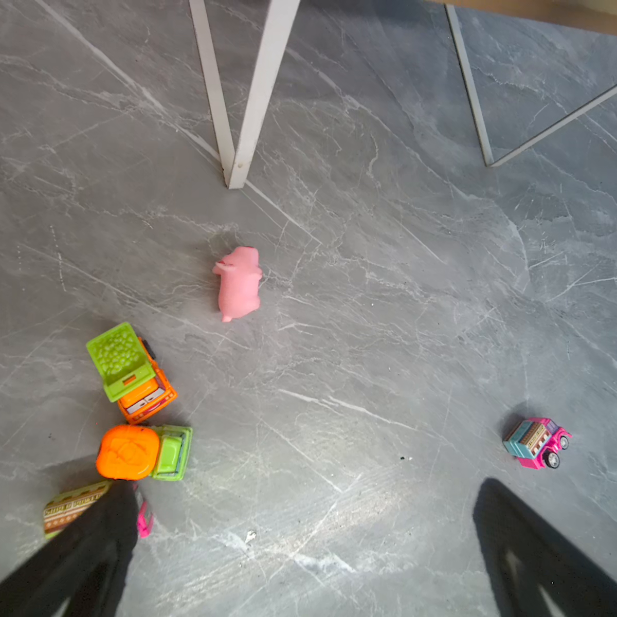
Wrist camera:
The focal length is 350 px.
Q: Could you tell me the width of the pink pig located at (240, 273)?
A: It's about 26 millimetres across.
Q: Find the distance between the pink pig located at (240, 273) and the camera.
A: 227 millimetres.
